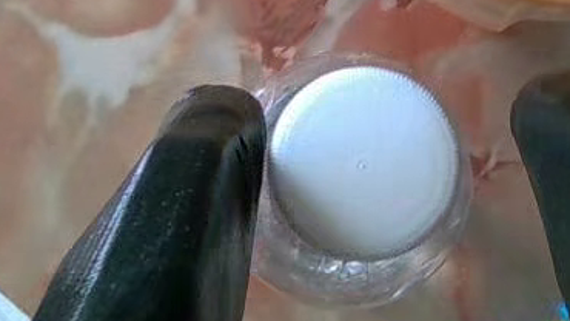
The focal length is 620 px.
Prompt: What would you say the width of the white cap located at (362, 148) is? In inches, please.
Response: Approx. 1.1 inches

